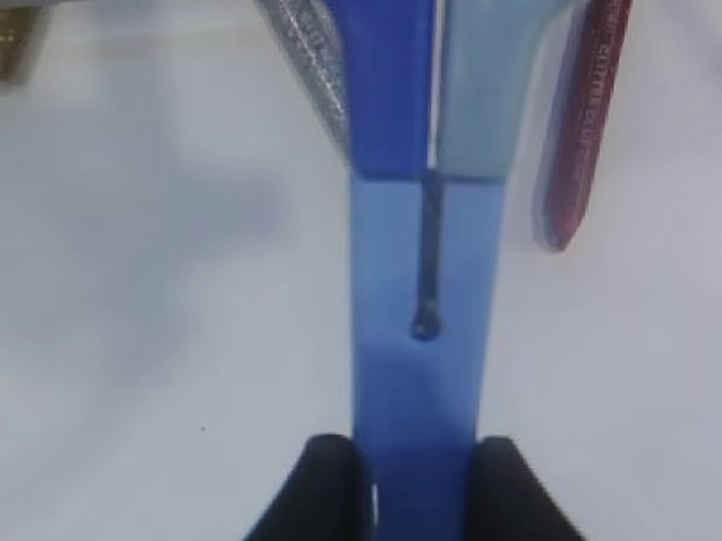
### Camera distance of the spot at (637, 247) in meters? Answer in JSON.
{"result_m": 0.295}

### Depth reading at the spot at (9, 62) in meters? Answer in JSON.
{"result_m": 0.258}

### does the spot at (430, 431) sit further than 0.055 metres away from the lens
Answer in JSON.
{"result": true}

